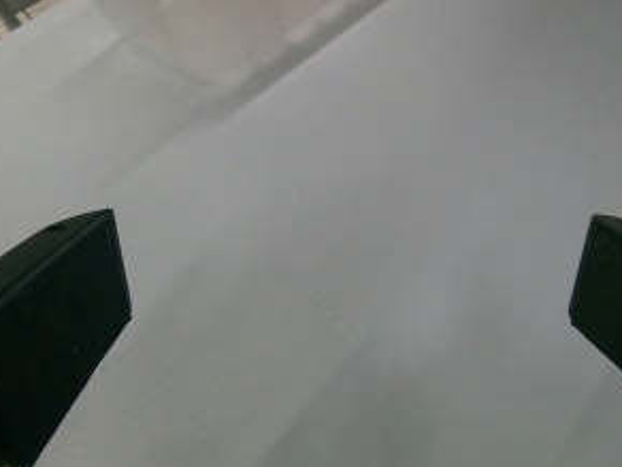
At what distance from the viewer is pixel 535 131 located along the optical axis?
191 millimetres

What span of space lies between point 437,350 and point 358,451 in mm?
39

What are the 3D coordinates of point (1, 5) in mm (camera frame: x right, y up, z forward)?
(-950, 699, 1429)

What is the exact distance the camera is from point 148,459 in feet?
0.484

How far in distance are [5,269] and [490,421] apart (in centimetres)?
12.5

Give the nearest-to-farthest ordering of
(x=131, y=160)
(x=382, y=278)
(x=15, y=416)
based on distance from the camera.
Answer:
(x=15, y=416) → (x=382, y=278) → (x=131, y=160)

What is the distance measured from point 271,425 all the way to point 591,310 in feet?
0.323

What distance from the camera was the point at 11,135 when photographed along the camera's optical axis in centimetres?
28.2

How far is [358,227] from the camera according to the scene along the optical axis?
18.2cm

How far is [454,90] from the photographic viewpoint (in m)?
0.217

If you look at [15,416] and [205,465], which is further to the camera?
[205,465]

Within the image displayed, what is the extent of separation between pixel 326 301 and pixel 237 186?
75mm

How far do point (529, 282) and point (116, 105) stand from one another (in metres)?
0.242

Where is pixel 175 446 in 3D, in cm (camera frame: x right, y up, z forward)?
(-4.3, -6.8, 14.8)

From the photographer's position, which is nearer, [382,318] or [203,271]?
[382,318]

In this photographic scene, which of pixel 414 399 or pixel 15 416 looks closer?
pixel 15 416

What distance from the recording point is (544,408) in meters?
0.130

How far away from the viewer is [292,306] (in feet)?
0.551

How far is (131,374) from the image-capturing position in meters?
0.167

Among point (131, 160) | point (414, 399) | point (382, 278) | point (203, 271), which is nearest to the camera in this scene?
point (414, 399)

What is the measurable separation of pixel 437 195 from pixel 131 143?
6.45 inches

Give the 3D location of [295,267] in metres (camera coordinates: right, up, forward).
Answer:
(-0.006, -0.013, 0.178)

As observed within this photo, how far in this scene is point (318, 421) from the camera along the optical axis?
142 mm
